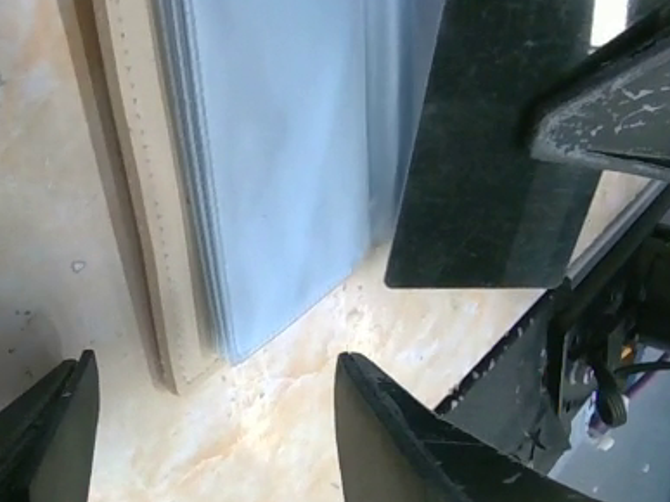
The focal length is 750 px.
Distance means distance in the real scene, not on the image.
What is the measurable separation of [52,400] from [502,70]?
14.0cm

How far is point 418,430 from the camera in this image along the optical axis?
105 mm

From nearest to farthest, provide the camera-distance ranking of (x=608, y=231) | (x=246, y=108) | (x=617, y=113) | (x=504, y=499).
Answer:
(x=504, y=499), (x=246, y=108), (x=617, y=113), (x=608, y=231)

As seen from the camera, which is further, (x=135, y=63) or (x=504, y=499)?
(x=135, y=63)

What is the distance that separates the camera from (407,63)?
0.198 m

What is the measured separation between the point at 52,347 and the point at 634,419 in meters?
0.493

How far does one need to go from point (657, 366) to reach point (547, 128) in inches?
11.14

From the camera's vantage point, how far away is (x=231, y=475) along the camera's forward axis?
0.653 feet

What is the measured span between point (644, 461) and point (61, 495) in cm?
59.4

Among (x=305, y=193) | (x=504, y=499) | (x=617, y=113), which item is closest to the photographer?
(x=504, y=499)

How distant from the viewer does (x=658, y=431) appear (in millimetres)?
625

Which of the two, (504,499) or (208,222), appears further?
(208,222)

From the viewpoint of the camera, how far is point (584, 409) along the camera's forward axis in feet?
1.439

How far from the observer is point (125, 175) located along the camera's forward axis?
0.144 meters

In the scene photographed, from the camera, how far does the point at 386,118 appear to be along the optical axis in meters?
0.197

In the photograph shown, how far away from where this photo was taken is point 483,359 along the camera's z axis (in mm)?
324

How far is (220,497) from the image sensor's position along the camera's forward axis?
19.8 cm

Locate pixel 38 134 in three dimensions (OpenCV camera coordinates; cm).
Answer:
(-5.2, -2.1, 12.6)

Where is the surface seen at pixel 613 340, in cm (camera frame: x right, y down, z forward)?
(13.8, 4.5, 40.2)

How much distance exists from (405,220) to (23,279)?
111 millimetres

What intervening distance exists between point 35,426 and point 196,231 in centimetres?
6.5

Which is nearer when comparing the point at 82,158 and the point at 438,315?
the point at 82,158

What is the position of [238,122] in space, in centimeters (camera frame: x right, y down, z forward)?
(-2.0, -2.6, 15.1)
